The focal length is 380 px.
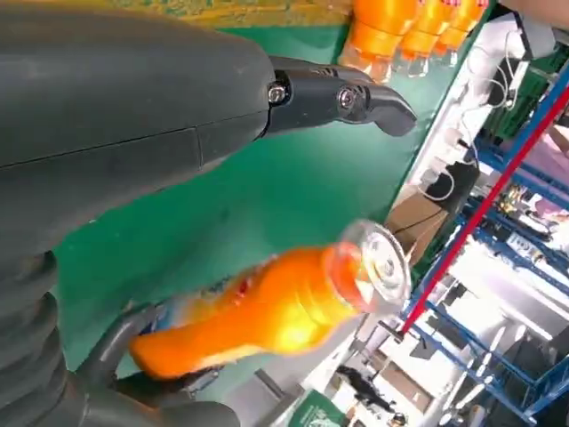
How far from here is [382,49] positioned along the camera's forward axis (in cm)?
43.2

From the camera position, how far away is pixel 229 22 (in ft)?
1.059

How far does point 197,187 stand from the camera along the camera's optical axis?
426 mm

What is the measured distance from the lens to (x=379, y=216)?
0.960m

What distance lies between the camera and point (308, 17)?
382mm

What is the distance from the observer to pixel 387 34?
41.6 cm

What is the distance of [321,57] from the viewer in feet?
1.471

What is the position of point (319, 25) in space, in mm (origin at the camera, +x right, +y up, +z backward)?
(39, 204, -410)

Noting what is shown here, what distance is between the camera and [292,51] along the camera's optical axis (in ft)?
1.357

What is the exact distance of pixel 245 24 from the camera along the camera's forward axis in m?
0.334
